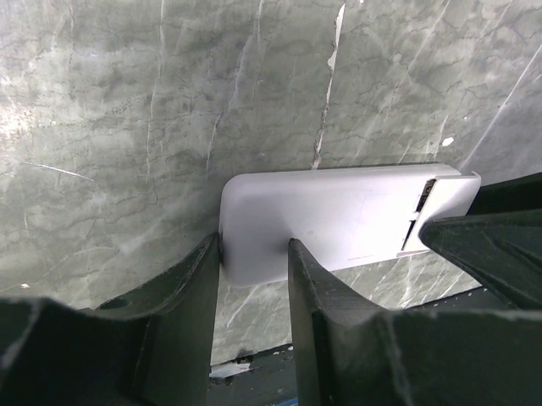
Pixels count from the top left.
Prompt: Identify the one closer to the camera: pixel (76, 139) or pixel (452, 176).
Response: pixel (76, 139)

Prompt: Which is nearer in depth, pixel (478, 264) or pixel (226, 342)?
Response: pixel (478, 264)

Prompt: How far is pixel (478, 264) away from pixel (19, 285)? A rough figure will do.
Response: 206 mm

